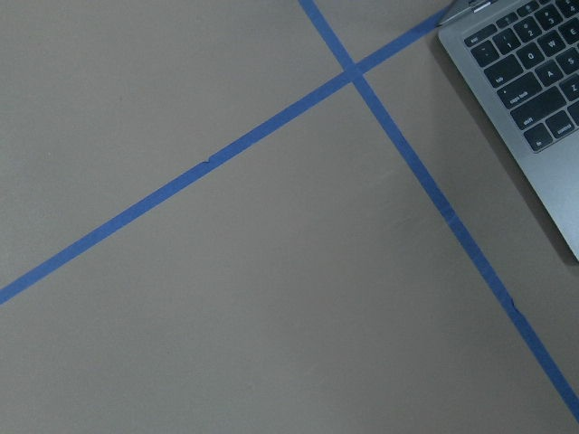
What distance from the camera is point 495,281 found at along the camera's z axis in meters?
0.32

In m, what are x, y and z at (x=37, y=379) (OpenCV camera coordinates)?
(-0.200, 0.128, 0.332)

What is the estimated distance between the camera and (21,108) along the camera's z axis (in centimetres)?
34.4

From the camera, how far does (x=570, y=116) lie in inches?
12.63

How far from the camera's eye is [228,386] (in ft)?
1.07

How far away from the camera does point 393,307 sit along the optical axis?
323 millimetres

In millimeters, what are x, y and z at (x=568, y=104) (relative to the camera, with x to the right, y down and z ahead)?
(215, -88, 322)

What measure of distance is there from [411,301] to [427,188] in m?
0.09

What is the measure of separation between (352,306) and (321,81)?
18.0 cm

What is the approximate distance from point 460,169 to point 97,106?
0.29 m

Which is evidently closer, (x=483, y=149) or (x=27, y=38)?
(x=483, y=149)

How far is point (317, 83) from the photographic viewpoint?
33.6cm

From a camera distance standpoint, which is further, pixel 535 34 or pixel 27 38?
pixel 27 38

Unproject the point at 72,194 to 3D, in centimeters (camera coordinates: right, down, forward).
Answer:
(-17.5, -1.9, 33.8)

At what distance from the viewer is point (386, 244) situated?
1.072 ft

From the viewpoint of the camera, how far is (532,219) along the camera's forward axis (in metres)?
0.32

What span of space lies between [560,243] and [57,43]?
43.2 centimetres

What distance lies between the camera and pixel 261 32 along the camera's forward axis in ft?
1.12

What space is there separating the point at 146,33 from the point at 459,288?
32.2 centimetres

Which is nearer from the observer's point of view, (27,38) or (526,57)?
(526,57)

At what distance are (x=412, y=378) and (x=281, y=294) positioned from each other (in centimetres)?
11.7
